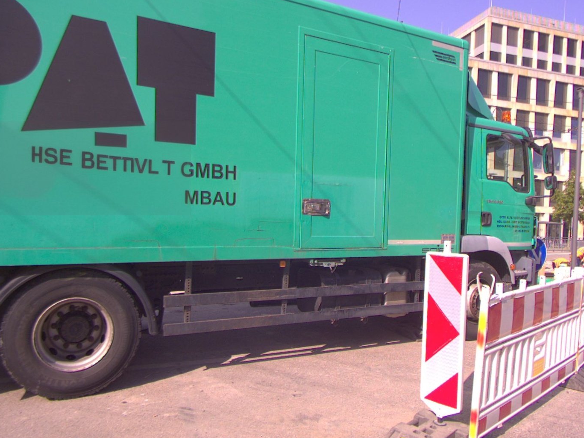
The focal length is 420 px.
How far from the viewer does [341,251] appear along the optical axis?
4.44m

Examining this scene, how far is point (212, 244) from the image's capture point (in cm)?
385

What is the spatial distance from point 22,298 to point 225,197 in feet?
5.84

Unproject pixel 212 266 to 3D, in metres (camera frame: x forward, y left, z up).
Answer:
(3.84, 0.73, -0.42)

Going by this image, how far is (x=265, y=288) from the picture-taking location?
4.30 meters

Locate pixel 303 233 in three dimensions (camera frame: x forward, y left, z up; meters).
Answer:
(4.21, -0.11, -0.14)

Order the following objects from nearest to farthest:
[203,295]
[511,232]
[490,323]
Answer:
[490,323] < [203,295] < [511,232]

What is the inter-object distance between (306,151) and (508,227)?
3340 millimetres

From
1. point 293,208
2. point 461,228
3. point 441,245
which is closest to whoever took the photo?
point 293,208

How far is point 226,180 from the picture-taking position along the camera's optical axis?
388cm

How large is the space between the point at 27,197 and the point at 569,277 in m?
11.3

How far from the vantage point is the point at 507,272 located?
5613mm

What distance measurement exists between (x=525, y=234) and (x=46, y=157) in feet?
19.5

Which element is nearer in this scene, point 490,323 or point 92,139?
point 490,323

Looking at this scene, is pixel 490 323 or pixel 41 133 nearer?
pixel 490 323

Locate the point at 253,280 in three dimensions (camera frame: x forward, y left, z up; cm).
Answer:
(478, 44, -68)

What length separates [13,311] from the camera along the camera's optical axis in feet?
10.5

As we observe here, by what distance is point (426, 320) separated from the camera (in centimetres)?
294

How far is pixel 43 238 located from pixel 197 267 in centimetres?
123

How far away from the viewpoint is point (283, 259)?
415 cm

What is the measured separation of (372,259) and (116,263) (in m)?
2.58

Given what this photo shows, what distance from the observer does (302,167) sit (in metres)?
4.15

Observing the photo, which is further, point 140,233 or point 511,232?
point 511,232
